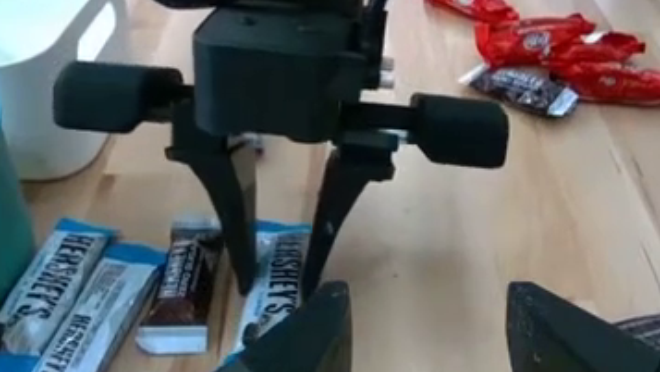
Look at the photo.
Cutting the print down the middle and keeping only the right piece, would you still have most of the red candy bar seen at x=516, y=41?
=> Yes
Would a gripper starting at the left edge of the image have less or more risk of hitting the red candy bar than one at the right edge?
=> Less
